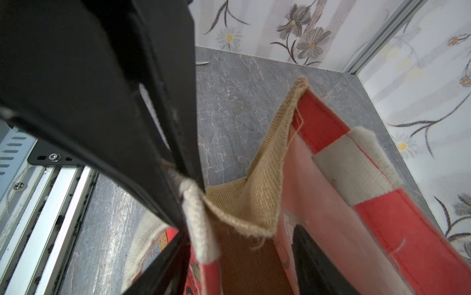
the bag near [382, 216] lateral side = right
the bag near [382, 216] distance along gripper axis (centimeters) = 0.7
